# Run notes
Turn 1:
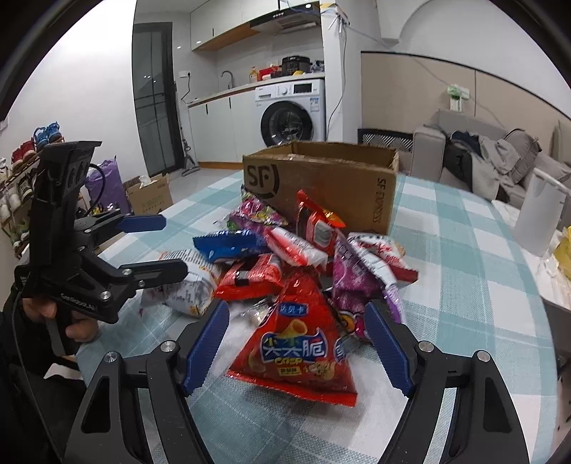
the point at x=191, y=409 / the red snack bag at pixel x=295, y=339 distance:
111 mm
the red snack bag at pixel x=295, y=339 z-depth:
106 mm
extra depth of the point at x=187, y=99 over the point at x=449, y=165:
1146 mm
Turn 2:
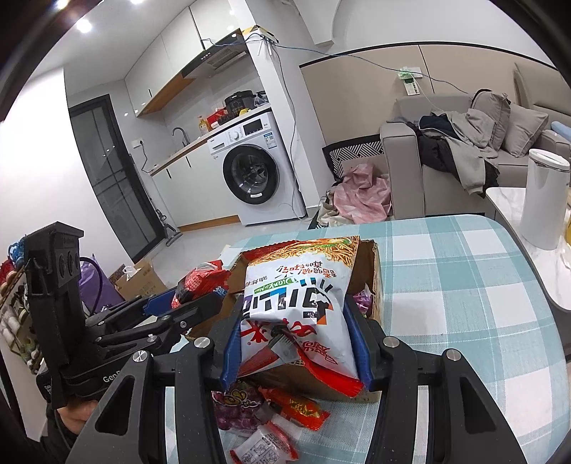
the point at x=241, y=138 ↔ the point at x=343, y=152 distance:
1004 mm
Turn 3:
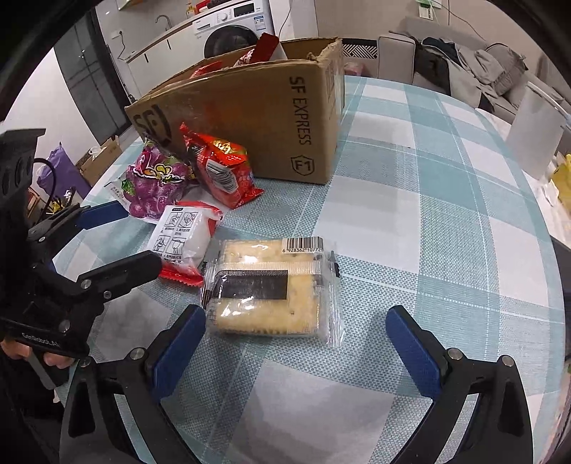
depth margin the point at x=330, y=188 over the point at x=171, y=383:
118 mm
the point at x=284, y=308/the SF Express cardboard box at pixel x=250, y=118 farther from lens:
the SF Express cardboard box at pixel x=250, y=118
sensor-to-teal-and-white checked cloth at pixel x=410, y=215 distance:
158 mm
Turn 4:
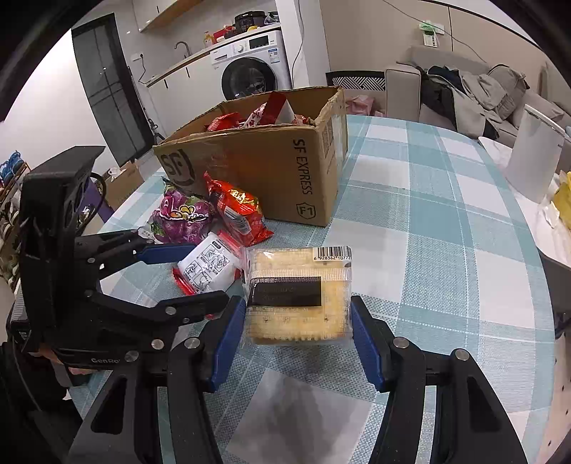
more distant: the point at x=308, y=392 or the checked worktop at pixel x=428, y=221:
the checked worktop at pixel x=428, y=221
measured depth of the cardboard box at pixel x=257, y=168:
185 mm
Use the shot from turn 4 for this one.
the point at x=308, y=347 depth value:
147 mm
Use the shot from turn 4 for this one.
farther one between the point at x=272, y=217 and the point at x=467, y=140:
the point at x=467, y=140
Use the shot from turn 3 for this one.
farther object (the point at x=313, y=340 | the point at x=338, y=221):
the point at x=338, y=221
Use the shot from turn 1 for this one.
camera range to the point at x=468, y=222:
325 mm
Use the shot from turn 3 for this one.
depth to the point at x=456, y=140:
213 mm
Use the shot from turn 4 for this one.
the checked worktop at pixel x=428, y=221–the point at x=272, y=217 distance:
171 mm
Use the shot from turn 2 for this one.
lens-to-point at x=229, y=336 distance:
75 mm
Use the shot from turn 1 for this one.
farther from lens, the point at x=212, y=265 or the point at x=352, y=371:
the point at x=212, y=265
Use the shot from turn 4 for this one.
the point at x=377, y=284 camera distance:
172 mm
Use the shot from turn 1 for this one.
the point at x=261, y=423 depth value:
115 mm
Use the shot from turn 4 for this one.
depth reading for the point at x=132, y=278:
219 mm
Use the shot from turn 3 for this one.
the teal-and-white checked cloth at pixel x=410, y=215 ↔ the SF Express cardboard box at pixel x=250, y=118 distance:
144 mm
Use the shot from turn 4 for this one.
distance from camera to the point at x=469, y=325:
129 mm
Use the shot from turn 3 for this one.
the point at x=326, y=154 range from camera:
154 mm
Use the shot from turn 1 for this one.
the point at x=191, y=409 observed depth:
118 mm
